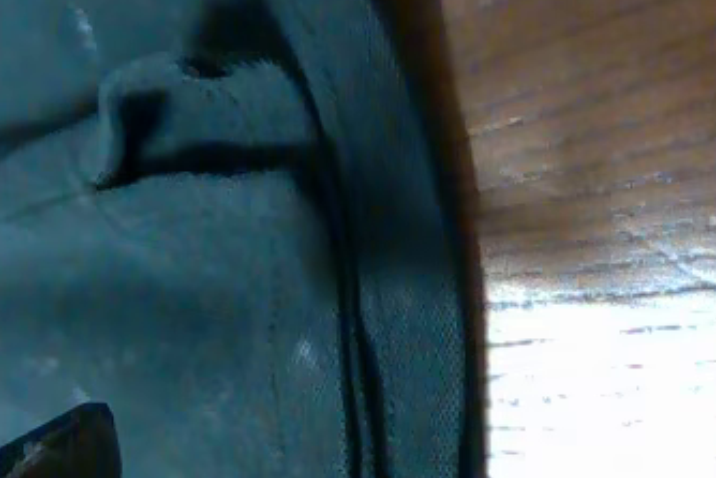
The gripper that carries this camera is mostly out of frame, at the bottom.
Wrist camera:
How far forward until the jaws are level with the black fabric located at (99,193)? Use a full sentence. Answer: Projected onto the approach axis, the distance from the fingertips to the black fabric located at (99,193) comes to 2.6 inches.
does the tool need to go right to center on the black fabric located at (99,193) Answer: no
